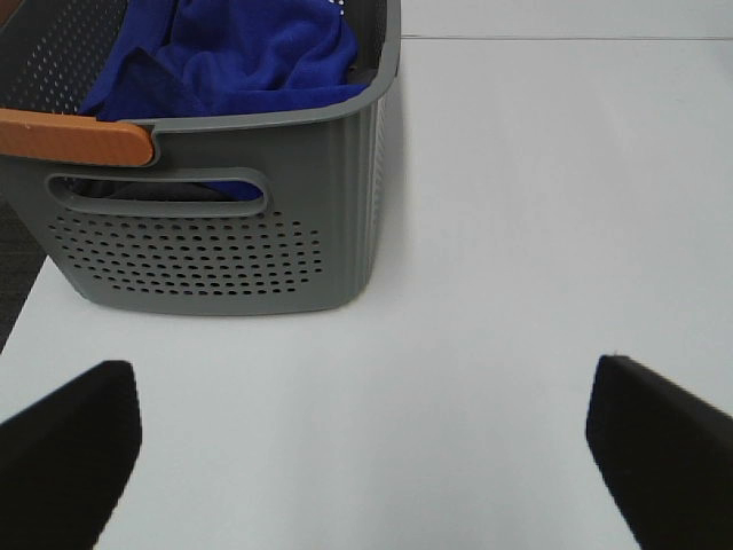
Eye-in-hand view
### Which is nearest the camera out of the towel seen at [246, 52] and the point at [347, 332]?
the point at [347, 332]

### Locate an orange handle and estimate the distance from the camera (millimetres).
[76, 140], 278mm

